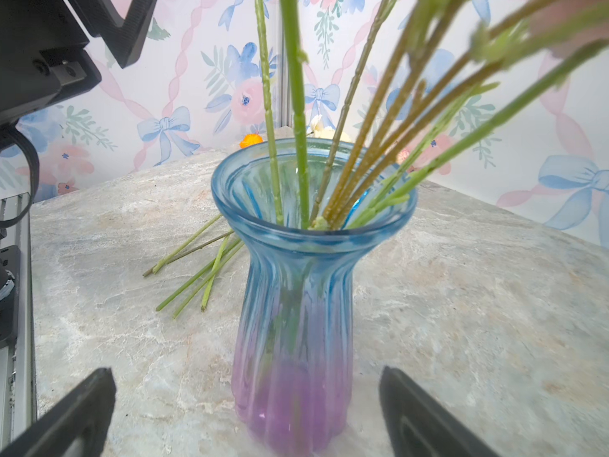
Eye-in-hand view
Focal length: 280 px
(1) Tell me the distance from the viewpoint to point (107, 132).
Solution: about 57.5 cm
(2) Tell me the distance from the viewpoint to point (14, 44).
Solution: about 10.2 cm
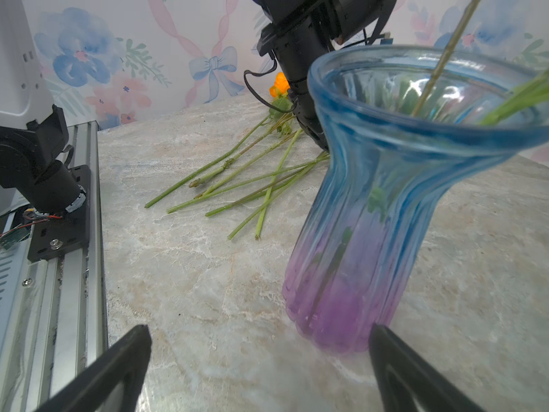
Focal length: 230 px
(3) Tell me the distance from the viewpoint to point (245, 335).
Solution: about 23.8 cm
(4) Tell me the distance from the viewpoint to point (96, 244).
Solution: about 31.4 cm
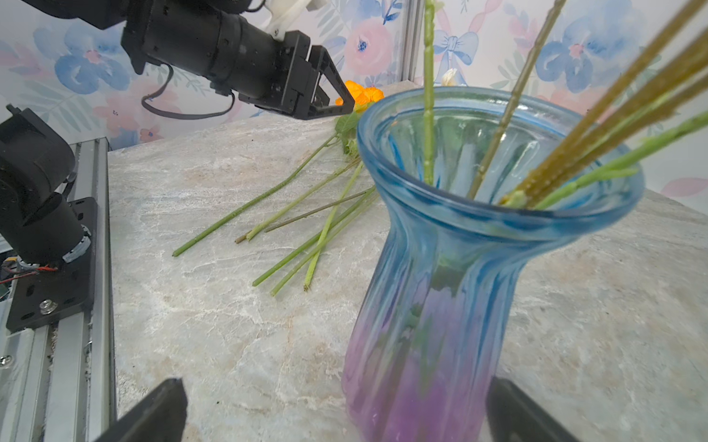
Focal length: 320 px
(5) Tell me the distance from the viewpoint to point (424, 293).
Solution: about 15.0 cm
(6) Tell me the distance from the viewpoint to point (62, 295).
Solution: about 31.7 cm
